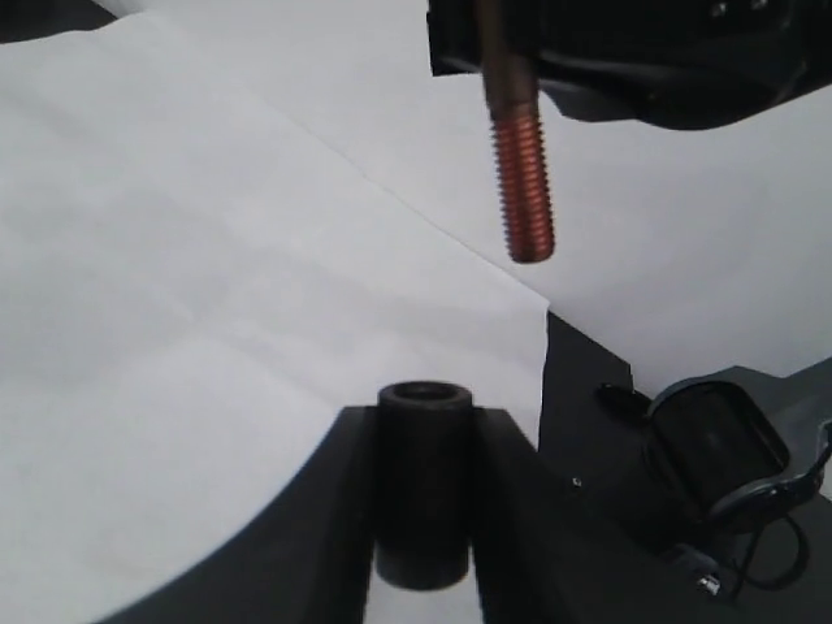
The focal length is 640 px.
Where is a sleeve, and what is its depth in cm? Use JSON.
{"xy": [423, 481], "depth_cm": 10.6}
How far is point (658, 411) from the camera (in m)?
0.45
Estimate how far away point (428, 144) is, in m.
0.71
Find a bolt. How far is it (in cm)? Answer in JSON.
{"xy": [520, 182], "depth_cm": 16.1}
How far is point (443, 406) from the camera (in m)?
0.11
